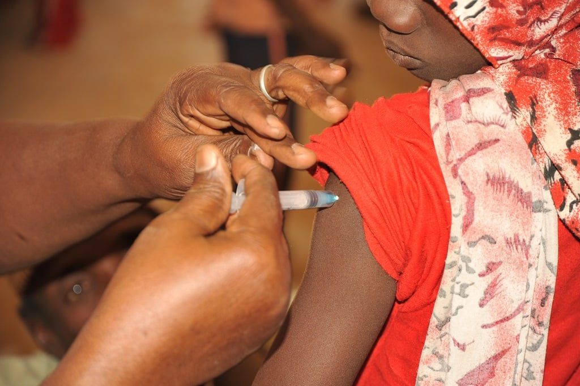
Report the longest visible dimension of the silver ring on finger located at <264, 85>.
2.4cm
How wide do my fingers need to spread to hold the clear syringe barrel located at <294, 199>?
1.2cm
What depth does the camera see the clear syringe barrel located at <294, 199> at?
56.2cm
